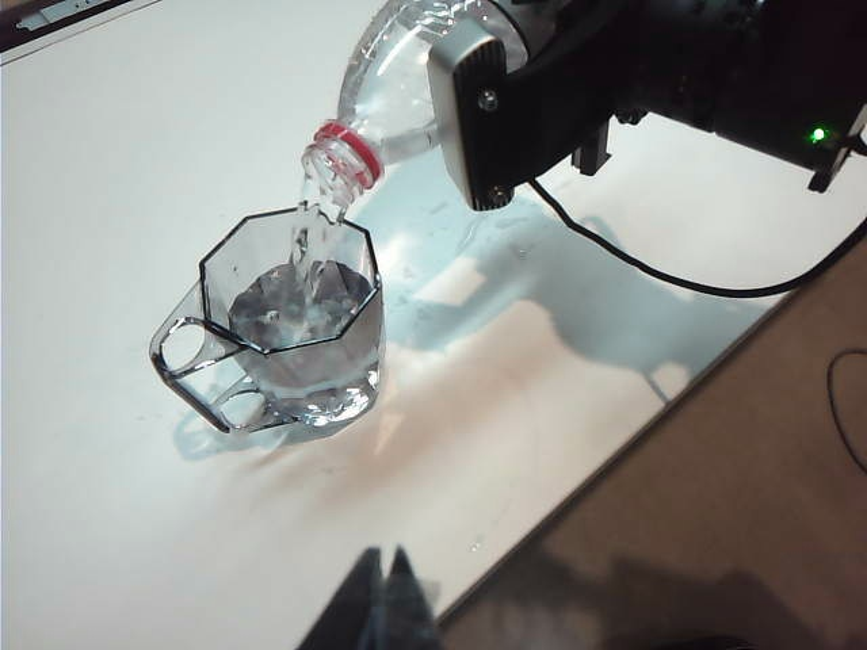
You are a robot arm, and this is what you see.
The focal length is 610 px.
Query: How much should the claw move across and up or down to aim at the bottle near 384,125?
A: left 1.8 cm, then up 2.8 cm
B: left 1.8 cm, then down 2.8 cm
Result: A
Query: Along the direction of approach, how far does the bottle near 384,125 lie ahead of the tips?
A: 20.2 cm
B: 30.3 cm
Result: A
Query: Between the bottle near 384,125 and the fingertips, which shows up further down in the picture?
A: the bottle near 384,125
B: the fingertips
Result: B
